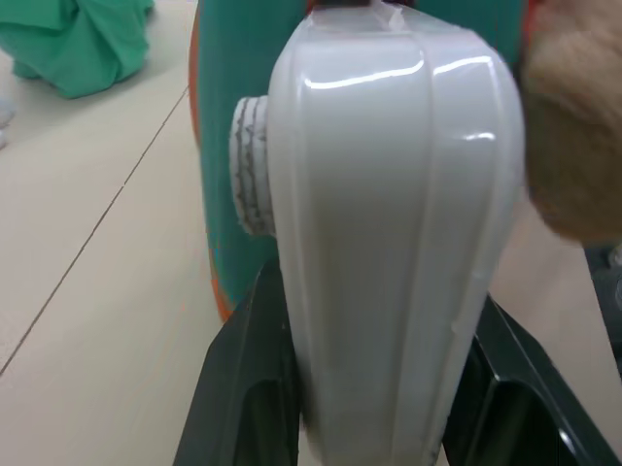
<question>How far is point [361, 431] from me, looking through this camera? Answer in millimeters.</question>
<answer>64 millimeters.</answer>
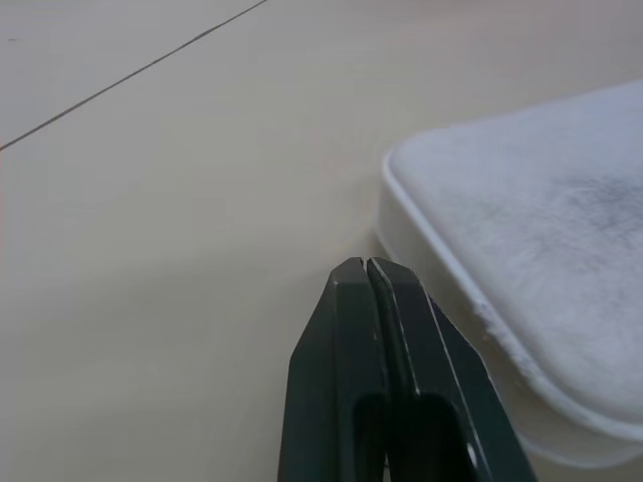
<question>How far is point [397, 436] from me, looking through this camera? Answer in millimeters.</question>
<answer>61 millimeters.</answer>
